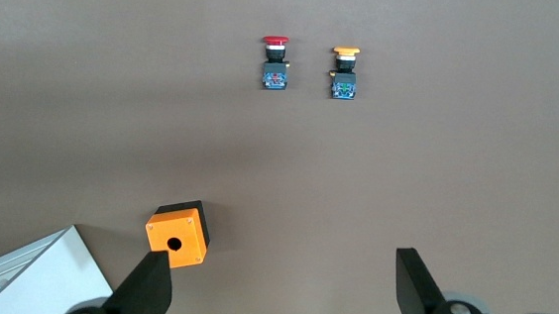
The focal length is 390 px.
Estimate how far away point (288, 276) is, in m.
0.664
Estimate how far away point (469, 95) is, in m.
0.617
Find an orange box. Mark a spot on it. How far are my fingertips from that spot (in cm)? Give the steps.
Where the fingertips would meet: at (283, 256), depth ≈ 16.4 cm
Orange box: at (177, 228), depth ≈ 56.8 cm
Ahead = object depth - fingertip depth = 56.8 - 16.4 = 40.4 cm
Right of the fingertips ≈ -18.4 cm
Down from the fingertips ≈ 10.7 cm
Straight-line distance = √(ahead² + right² + down²) = √(40.4² + (-18.4)² + 10.7²) = 45.7 cm
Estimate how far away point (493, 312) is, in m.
0.703
